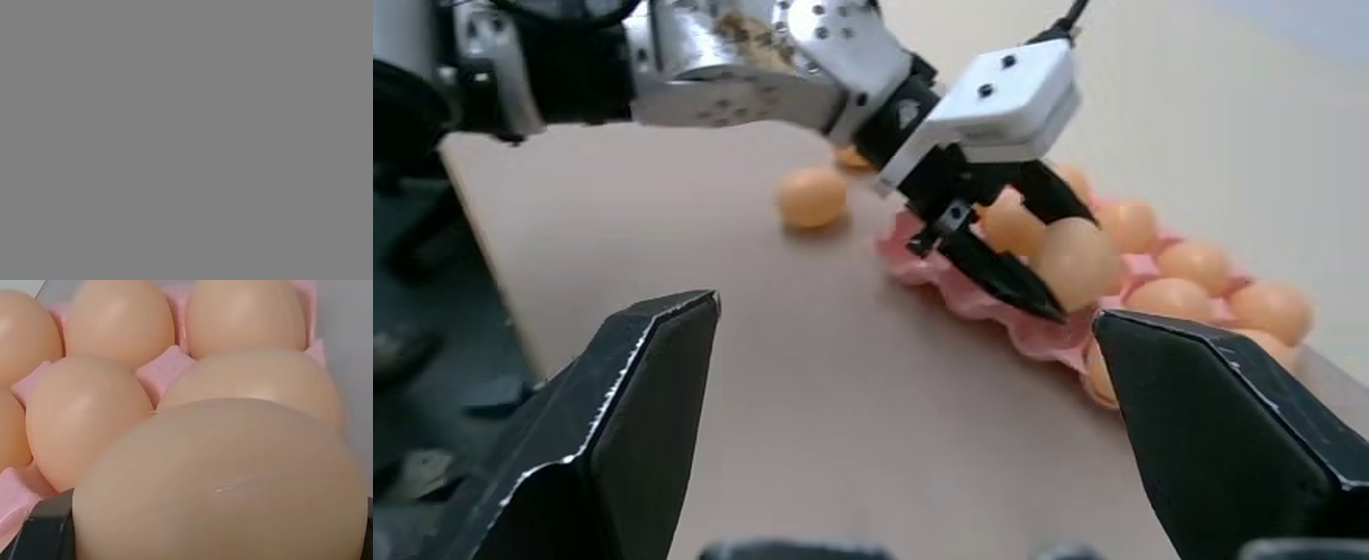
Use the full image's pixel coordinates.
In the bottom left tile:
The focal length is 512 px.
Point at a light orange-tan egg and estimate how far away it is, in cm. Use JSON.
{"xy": [220, 520], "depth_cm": 7.1}
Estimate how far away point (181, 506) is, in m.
0.072
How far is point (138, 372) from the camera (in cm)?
15.9
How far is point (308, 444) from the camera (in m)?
0.076
